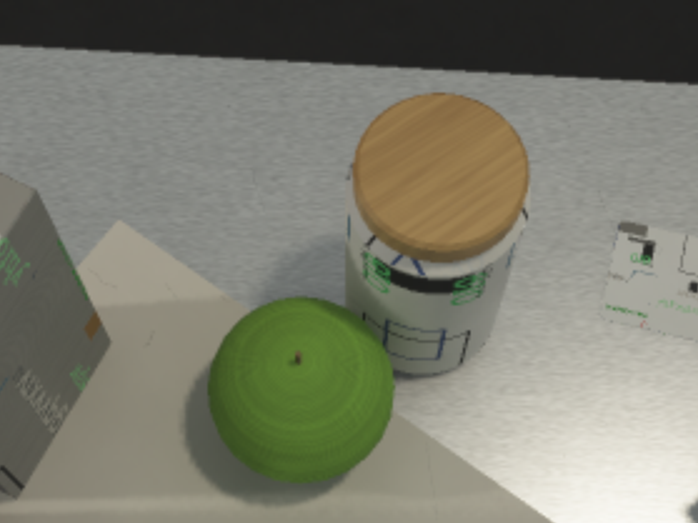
Input: Guess how far pixel (376, 339) is from the lens. In cm, please. Just the number.
Output: 56.7
Input: Seen from the camera, which is farther off, pixel (236, 36) or pixel (131, 361)?
Output: pixel (236, 36)
Input: Is pixel (449, 156) at a shallower depth than pixel (113, 236)? Reply YES or NO.
Output: YES.
